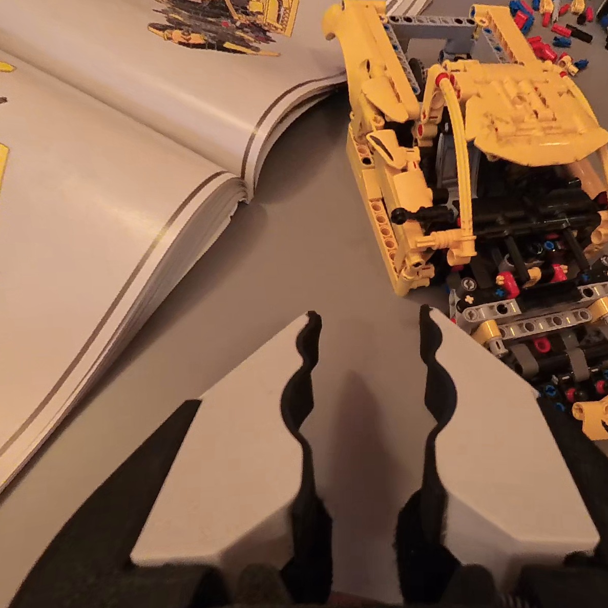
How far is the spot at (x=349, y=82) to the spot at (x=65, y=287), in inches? roughly 6.5 in
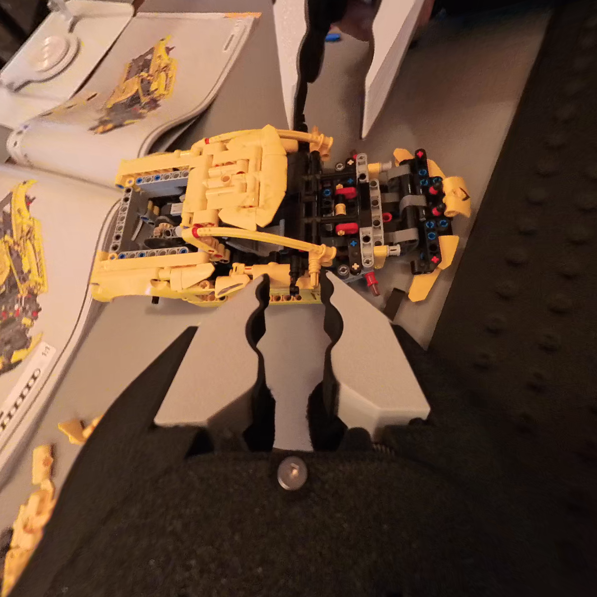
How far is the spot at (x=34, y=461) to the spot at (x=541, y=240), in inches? roughly 15.0 in
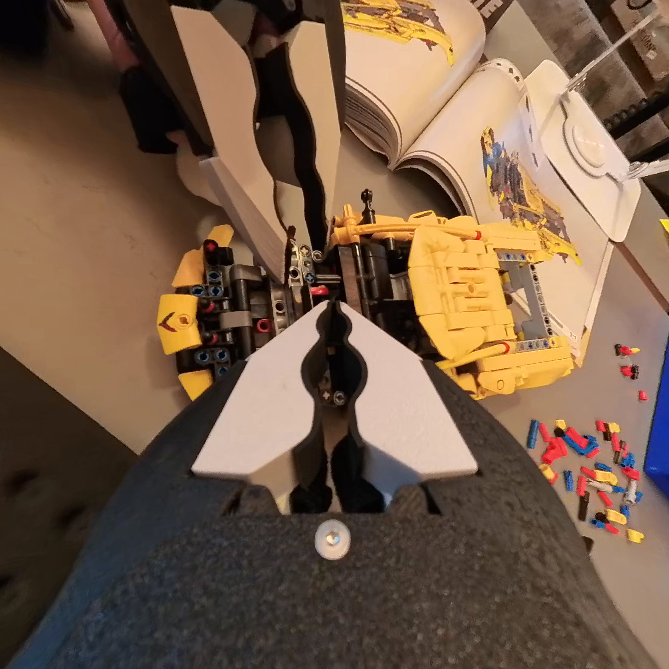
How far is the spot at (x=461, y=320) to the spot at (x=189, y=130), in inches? roughly 5.4 in
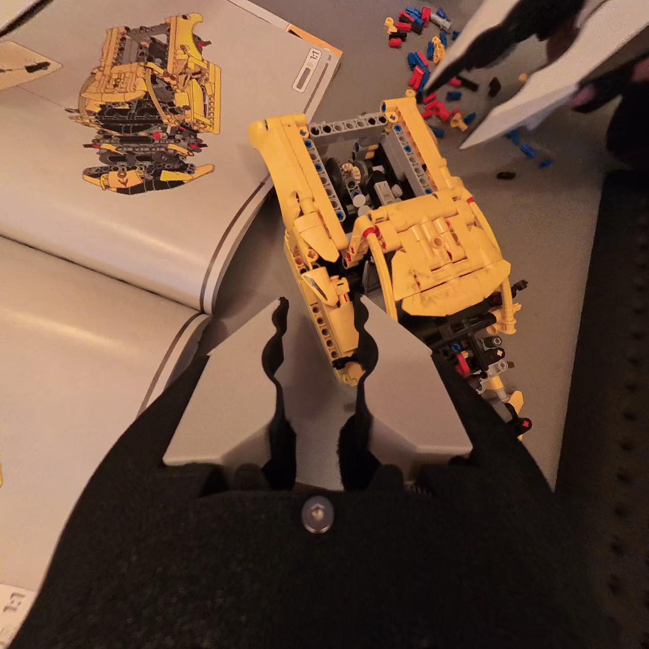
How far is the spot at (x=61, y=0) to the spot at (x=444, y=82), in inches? roughly 11.0 in
